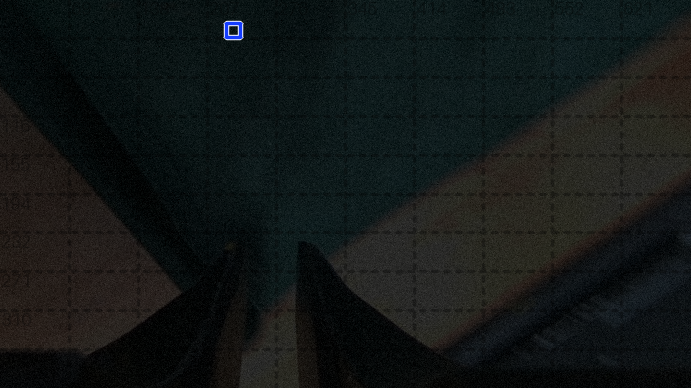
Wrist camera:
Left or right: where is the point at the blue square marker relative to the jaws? left
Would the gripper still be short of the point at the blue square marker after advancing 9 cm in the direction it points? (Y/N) N
